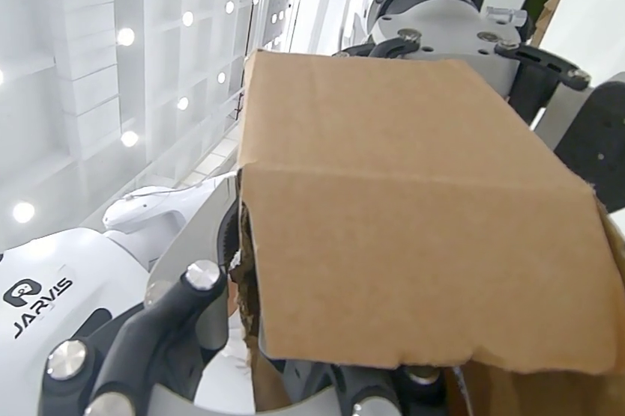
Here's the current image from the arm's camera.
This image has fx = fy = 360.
the cardboard near column 415, row 227 width (real):
70 millimeters
the cardboard near column 415, row 227 z-depth:
67 millimeters
